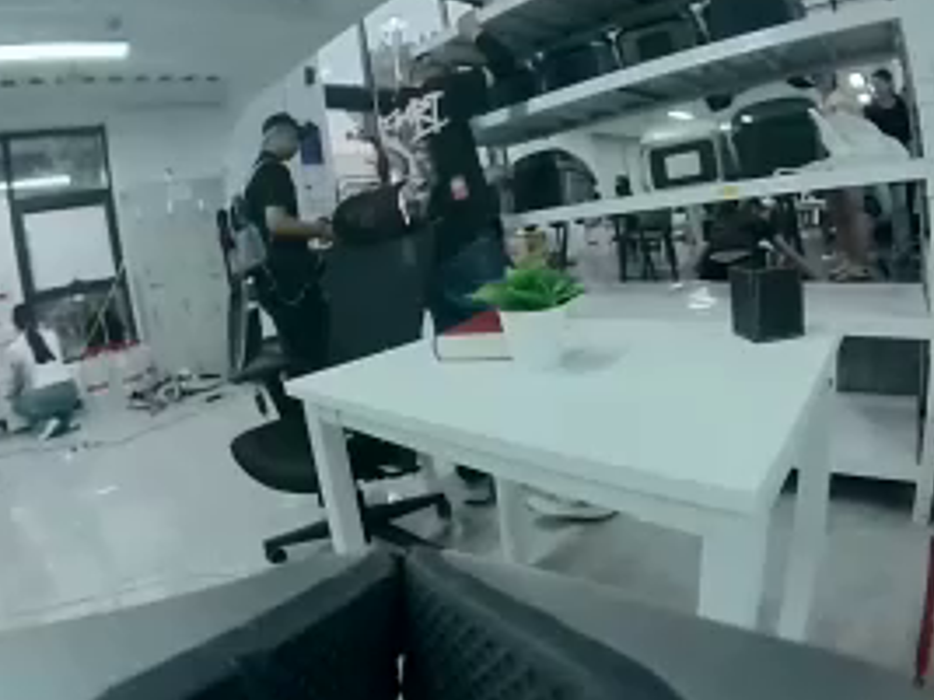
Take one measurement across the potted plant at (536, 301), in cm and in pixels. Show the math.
Actual size ~ 15.3 cm
Opposite edges: (516, 267), (564, 348)
Size in the image = sqrt((564 - 516)**2 + (348 - 267)**2) = 94 px
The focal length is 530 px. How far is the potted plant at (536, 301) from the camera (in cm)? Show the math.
Depth = focal length * actual size / size in the image = 530 * 15.3 / 94 = 86.3 cm
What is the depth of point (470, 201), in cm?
176.2
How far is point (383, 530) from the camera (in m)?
1.666
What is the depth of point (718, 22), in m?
1.484
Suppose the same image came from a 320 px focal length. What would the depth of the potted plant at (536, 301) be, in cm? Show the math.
Depth = focal length * actual size / size in the image = 320 * 15.3 / 94 = 52.1 cm
